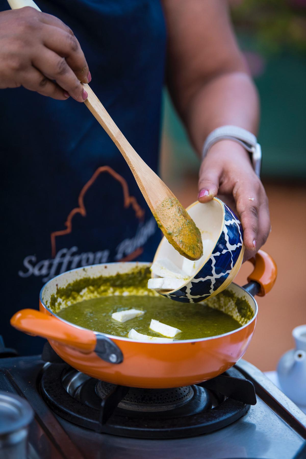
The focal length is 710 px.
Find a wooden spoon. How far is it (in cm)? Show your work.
Position in the image: (152, 189)
Edge pixels: (84, 84), (198, 258)
Size in the image = √((198 - 84)² + (258 - 84)²) = 208 px
True size ≈ 24.2 cm
Depth = focal length × true size / size in the image = 710 × 24.2 / 208 = 82.6 cm
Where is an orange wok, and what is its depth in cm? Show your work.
Position in the image: (141, 353)
Edge pixels: (16, 327), (253, 333)
Size in the image = √((253 - 16)² + (333 - 327)²) = 237 px
True size ≈ 23.3 cm
Depth = focal length × true size / size in the image = 710 × 23.3 / 237 = 69.8 cm
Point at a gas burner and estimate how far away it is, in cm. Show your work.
Position in the image: (146, 405)
Edge pixels: (43, 397), (254, 403)
Size in the image = √((254 - 43)² + (403 - 397)²) = 211 px
True size ≈ 22.0 cm
Depth = focal length × true size / size in the image = 710 × 22.0 / 211 = 74.0 cm
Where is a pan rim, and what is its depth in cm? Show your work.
Position in the image: (138, 340)
Edge pixels: (39, 298), (249, 326)
Size in the image = √((249 - 39)² + (326 - 298)²) = 212 px
True size ≈ 20.5 cm
Depth = focal length × true size / size in the image = 710 × 20.5 / 212 = 68.7 cm
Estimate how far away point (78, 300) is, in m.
0.92
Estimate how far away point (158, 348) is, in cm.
68.5
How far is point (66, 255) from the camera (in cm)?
106.2
